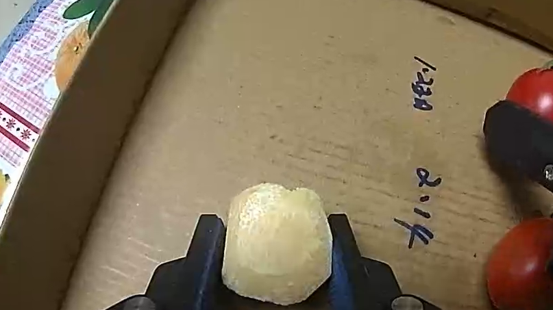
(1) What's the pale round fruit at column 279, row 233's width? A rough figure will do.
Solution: 28 millimeters.
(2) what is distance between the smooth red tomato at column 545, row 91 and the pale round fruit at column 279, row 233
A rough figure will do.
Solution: 102 millimeters.
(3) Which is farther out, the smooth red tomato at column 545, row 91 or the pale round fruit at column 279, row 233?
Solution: The smooth red tomato.
